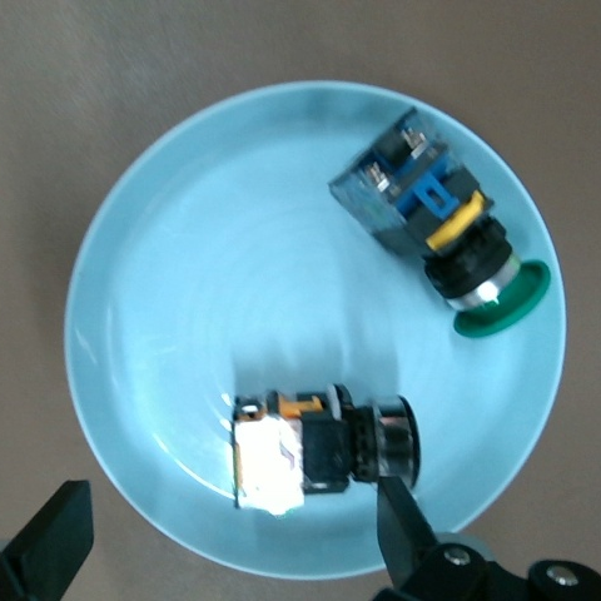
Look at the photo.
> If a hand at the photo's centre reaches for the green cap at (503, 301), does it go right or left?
Right.
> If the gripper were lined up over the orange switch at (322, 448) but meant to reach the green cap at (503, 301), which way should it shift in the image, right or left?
Right.
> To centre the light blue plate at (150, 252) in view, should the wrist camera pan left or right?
Left.
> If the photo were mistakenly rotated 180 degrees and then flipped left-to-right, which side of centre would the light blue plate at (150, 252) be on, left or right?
Left.
